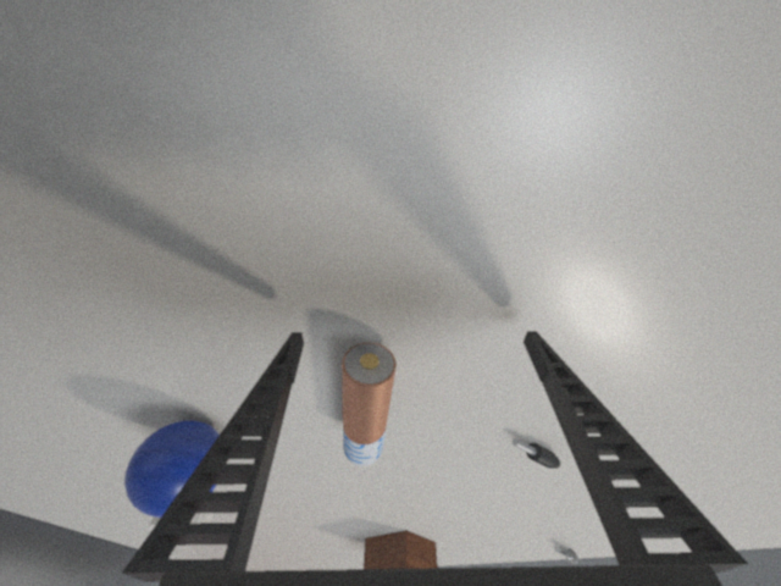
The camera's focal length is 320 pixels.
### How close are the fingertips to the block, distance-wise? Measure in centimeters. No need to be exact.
around 29 centimeters

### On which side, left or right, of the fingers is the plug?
right

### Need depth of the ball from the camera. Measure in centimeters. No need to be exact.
around 14 centimeters

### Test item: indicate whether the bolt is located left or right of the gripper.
right

